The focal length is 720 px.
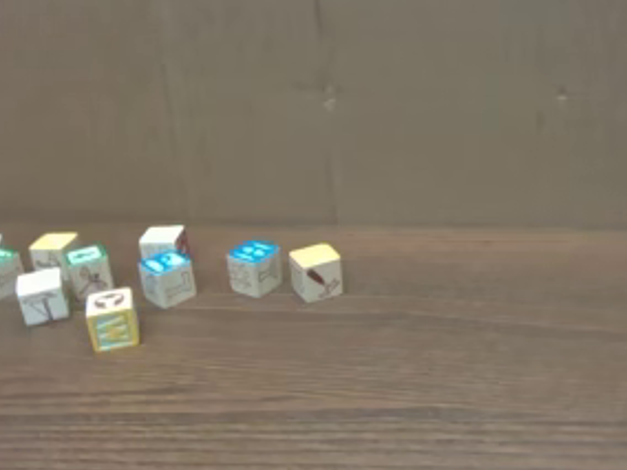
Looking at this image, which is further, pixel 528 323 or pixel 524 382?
pixel 528 323

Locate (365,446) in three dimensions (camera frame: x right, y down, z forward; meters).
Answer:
(0.028, 0.113, 0.378)

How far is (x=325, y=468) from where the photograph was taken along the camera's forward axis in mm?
367

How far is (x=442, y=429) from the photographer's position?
38.4 centimetres

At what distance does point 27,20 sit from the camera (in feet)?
2.22

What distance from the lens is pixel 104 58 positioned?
667 mm

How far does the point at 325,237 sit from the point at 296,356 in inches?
7.43

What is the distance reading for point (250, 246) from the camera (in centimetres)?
55.2

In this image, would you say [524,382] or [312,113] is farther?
[312,113]

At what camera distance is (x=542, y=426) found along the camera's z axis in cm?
37.7

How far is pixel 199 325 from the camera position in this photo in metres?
0.52

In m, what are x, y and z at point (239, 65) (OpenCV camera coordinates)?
(-0.063, -0.148, 0.631)

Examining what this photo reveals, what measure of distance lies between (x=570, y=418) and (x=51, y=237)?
1.434 ft

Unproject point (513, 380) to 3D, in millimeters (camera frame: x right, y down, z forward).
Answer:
(119, 86, 417)

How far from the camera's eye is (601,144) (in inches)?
22.38

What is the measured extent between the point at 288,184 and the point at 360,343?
23.0cm

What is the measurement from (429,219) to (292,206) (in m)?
0.13

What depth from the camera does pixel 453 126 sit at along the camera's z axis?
598mm

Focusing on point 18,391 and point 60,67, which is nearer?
point 18,391

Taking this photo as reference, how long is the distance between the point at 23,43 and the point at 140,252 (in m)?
0.23

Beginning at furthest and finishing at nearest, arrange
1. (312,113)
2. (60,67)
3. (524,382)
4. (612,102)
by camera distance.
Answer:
(60,67)
(312,113)
(612,102)
(524,382)

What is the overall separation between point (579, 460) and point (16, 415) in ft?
1.06

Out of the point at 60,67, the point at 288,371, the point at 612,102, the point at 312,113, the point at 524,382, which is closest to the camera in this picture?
the point at 524,382
